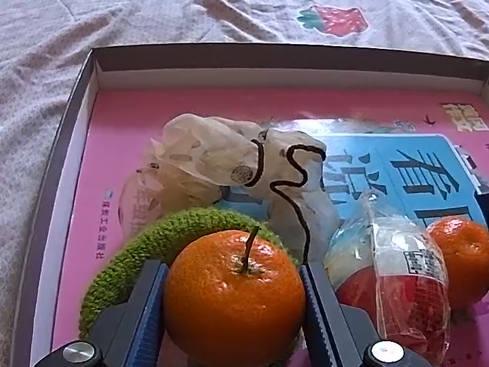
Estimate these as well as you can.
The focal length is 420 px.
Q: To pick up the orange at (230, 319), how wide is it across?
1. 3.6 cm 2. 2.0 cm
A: 1. 3.6 cm
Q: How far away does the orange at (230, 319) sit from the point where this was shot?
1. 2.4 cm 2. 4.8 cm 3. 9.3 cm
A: 3. 9.3 cm
